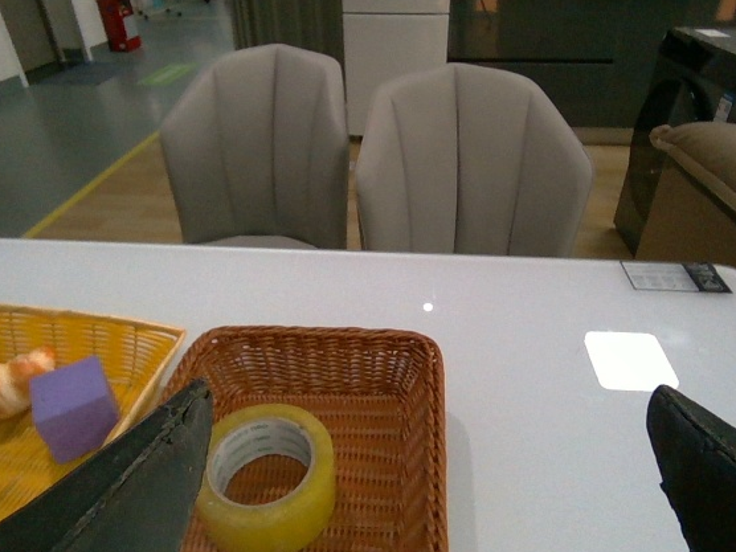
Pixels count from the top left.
* **pixel (x=434, y=176) depth from viewpoint (centimeters):** 107
* **larger camera distance pixel (x=393, y=242) or pixel (x=76, y=332):** pixel (x=393, y=242)
* **pixel (x=687, y=505) ↔ pixel (x=434, y=176) distance (centimeters):** 101
* **pixel (x=170, y=412) or pixel (x=477, y=203) in front:** pixel (x=170, y=412)
* **pixel (x=687, y=505) camera distance (centimeters):** 9
* **pixel (x=450, y=381) camera range (centimeters):** 58
* **Euclidean pixel (x=477, y=203)–pixel (x=450, y=381) (centimeters):** 58
